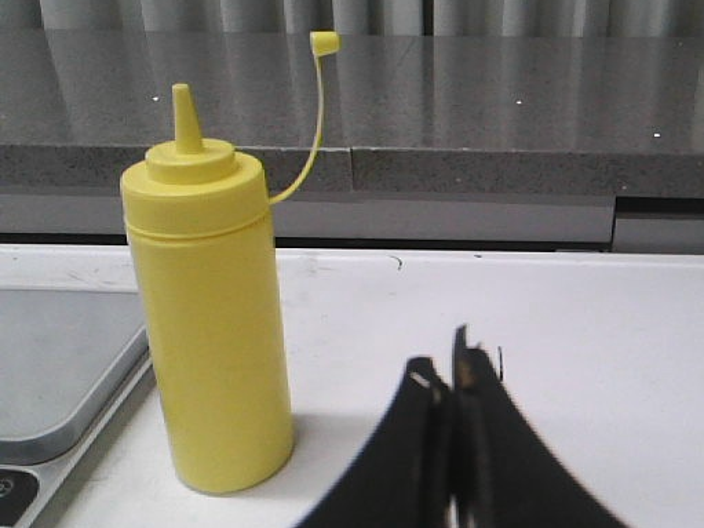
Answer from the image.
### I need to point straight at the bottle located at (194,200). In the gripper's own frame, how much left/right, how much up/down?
Left by 4.2 inches / down by 0.9 inches

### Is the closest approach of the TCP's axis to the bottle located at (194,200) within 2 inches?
No

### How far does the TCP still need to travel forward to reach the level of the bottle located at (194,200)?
6.8 inches

